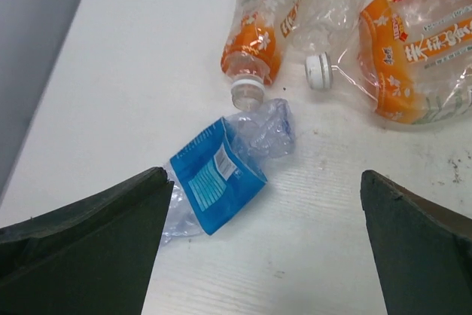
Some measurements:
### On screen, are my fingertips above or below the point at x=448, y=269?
above

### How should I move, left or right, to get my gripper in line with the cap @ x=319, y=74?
right

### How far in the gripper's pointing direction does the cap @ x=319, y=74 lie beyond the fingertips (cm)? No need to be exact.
13 cm

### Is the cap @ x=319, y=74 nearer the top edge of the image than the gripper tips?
yes

